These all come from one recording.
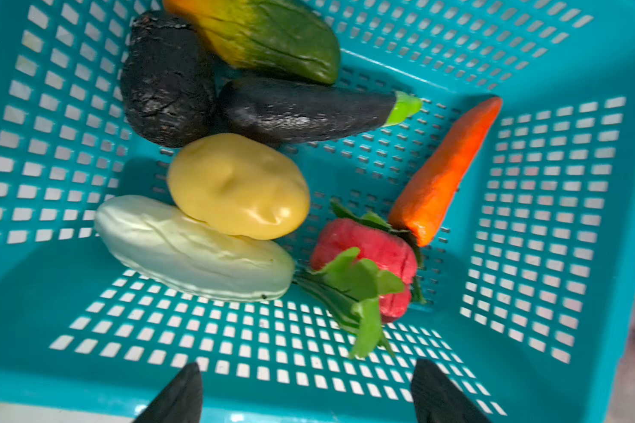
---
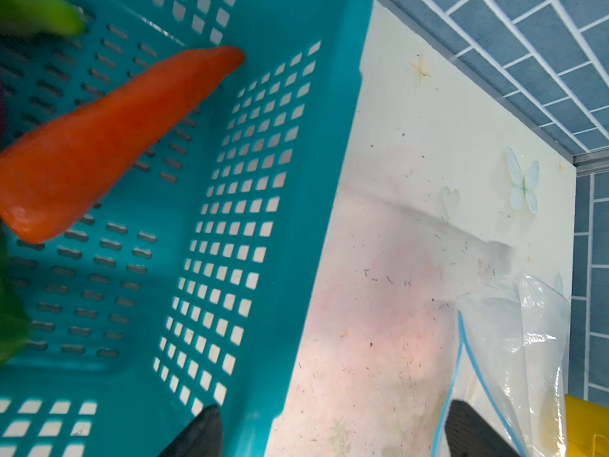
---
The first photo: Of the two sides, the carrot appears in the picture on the right.
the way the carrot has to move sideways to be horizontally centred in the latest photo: right.
